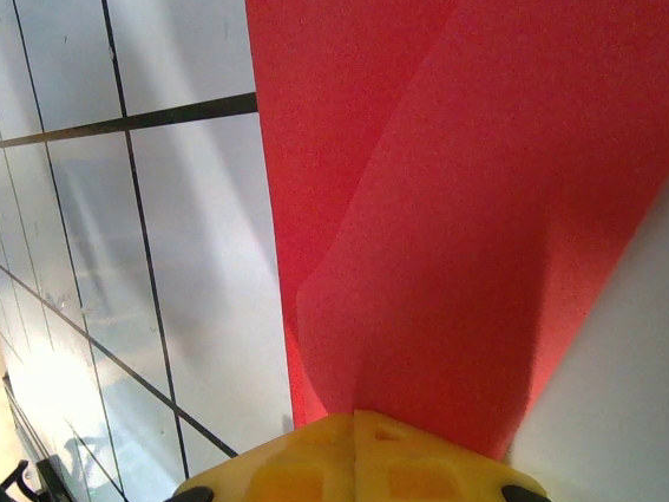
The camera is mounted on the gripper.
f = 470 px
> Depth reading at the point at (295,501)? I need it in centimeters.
7
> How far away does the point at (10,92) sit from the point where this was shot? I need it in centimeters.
25
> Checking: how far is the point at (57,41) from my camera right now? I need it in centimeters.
18
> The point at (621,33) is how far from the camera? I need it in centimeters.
5
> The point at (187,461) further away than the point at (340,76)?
Yes
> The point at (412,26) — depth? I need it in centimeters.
6
